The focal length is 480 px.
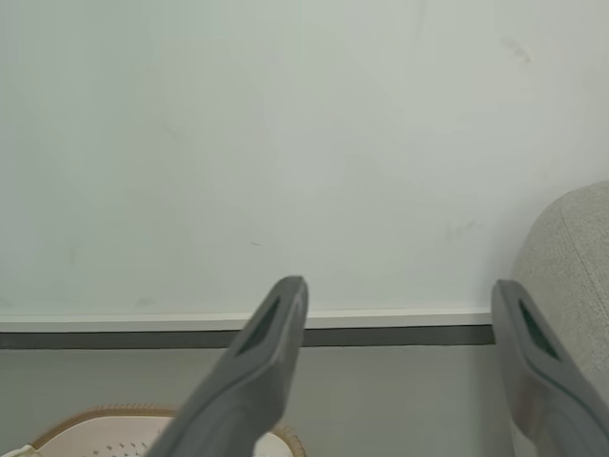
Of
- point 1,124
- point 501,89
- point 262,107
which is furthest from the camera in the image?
point 1,124

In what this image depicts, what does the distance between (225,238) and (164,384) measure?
25.9 centimetres

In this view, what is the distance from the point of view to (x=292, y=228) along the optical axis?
2.186 feet

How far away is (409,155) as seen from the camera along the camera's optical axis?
57.4 cm

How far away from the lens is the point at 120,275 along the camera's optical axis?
0.78m

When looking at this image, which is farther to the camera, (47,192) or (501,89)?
(47,192)

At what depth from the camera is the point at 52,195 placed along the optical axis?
2.388ft

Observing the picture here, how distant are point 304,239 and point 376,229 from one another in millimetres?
104

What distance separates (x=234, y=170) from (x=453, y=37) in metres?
0.32

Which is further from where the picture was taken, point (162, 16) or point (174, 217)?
point (174, 217)

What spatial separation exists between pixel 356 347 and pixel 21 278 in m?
0.54

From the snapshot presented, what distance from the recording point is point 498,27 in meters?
0.48

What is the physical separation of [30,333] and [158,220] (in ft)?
1.19

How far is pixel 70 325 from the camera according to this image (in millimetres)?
845

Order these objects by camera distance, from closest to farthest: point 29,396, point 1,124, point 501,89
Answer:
1. point 501,89
2. point 1,124
3. point 29,396

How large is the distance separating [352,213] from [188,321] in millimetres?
333

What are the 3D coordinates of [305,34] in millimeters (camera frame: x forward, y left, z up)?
(536, -2, 211)

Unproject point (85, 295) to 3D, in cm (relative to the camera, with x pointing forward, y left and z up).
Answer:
(81.7, 34.2, -10.8)

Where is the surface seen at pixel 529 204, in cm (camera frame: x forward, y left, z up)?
(56.4, -28.5, 3.3)

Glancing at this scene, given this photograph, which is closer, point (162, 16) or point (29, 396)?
point (162, 16)

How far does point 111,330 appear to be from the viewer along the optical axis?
0.83 m

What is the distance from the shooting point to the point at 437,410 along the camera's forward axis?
609mm

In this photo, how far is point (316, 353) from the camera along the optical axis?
752 millimetres
